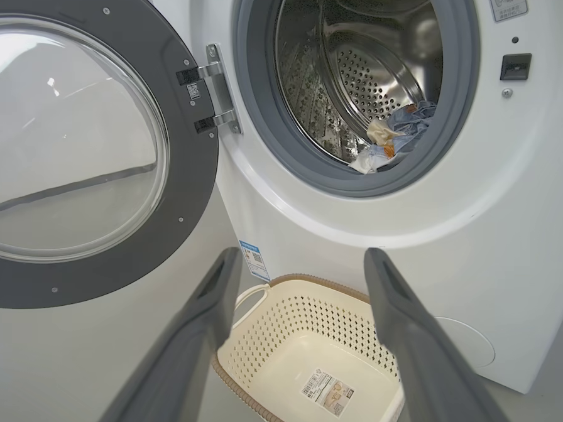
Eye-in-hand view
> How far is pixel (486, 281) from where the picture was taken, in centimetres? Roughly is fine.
36 cm
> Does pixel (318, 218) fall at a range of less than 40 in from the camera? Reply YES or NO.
YES
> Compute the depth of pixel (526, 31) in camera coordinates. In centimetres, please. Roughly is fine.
23 cm
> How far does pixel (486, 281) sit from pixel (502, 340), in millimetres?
100 mm
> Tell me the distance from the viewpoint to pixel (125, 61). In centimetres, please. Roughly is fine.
39 cm
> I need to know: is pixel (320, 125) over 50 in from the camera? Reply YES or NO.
NO
